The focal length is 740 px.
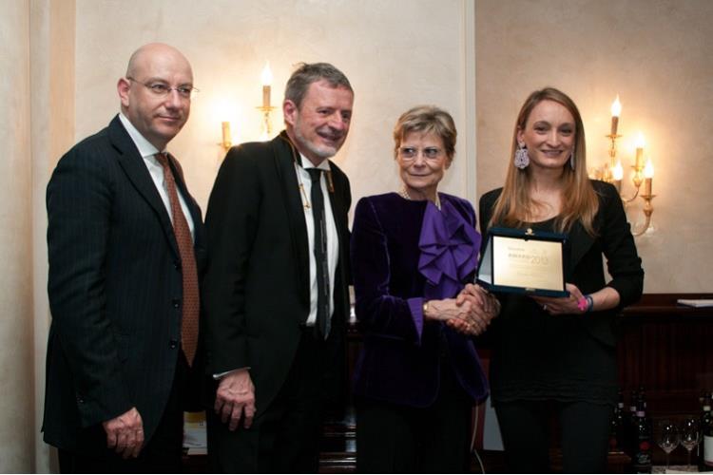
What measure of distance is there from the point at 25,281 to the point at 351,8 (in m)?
2.03

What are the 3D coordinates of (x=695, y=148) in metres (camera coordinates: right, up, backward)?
(2.50, 0.65, -5.44)

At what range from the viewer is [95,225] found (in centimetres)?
199

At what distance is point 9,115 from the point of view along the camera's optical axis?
2775 mm

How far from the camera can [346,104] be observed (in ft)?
8.02

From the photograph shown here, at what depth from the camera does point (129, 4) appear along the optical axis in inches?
143

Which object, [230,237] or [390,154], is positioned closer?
[230,237]

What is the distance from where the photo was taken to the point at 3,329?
108 inches

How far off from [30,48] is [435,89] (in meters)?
1.90

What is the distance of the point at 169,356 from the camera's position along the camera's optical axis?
2.14 m

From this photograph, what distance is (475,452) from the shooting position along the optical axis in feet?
12.1

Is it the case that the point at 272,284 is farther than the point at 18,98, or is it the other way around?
the point at 18,98

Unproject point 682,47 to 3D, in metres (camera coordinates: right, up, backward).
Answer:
(2.41, 1.41, -5.47)

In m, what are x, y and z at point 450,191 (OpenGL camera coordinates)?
(0.47, 0.23, -3.71)

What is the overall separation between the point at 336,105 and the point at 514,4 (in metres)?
3.50

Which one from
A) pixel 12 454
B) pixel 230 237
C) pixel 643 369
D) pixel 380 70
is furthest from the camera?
pixel 643 369

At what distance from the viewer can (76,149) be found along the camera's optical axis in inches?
81.5

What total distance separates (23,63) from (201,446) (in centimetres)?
188

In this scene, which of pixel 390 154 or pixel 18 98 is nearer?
pixel 18 98

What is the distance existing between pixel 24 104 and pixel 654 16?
4495mm

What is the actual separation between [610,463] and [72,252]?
283cm

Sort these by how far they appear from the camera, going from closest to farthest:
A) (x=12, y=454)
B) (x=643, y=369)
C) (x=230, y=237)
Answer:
1. (x=230, y=237)
2. (x=12, y=454)
3. (x=643, y=369)

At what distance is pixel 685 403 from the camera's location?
485cm
